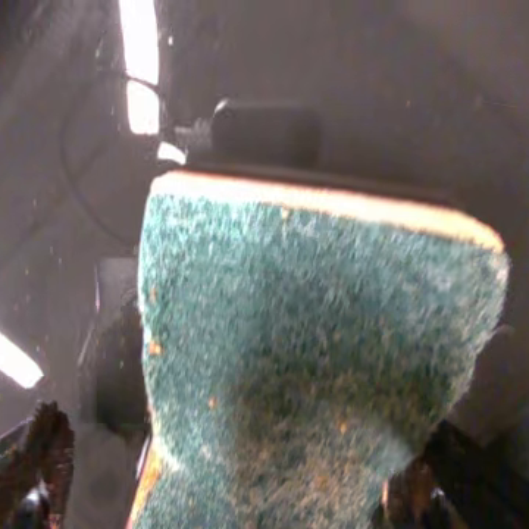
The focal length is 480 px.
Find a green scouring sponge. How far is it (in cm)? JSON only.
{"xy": [319, 338], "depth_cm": 6.9}
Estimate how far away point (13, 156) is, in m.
0.099
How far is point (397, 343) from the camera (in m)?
0.068
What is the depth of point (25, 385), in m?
0.110
